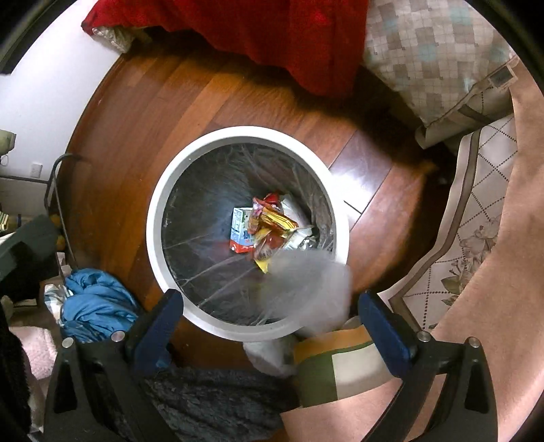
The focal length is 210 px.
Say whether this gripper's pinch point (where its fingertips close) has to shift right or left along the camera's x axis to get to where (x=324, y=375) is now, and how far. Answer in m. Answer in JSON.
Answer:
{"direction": "right", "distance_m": 0.065}

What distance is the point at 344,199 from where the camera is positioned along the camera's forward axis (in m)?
0.45

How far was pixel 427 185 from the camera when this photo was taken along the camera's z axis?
15.53 inches

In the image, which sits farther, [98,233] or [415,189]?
[98,233]

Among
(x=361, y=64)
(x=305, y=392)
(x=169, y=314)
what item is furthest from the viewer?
(x=361, y=64)

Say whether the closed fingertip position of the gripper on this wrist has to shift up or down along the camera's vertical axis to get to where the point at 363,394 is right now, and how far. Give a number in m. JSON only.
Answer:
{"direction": "down", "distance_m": 0.125}

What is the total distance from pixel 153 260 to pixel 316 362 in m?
0.26

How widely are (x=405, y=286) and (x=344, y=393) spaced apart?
0.588 ft

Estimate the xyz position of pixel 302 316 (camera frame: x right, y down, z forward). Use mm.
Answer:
(33, 90, 207)

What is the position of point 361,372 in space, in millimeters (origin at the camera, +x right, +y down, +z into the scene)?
(108, 168, 191)

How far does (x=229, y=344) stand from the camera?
0.52 meters

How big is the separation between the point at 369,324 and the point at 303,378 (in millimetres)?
194

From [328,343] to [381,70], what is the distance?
1.435 ft

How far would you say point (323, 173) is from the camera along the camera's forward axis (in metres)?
0.19

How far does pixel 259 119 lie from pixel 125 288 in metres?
0.69

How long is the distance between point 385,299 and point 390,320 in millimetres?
250

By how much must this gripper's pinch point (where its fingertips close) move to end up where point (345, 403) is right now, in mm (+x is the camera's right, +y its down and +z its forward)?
(71, 129, 12)

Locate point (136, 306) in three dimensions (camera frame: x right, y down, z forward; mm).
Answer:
(-447, 252, 562)

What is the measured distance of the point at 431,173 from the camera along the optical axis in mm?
390

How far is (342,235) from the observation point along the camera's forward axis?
19.2 centimetres

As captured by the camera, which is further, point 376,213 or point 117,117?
point 117,117

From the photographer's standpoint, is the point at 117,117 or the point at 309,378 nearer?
the point at 309,378

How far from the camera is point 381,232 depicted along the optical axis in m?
0.43

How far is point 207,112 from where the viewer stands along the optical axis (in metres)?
0.54

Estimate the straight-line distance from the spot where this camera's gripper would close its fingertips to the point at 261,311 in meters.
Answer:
0.15

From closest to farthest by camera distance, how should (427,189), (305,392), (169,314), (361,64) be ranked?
(169,314)
(305,392)
(361,64)
(427,189)

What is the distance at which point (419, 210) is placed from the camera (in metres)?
0.40
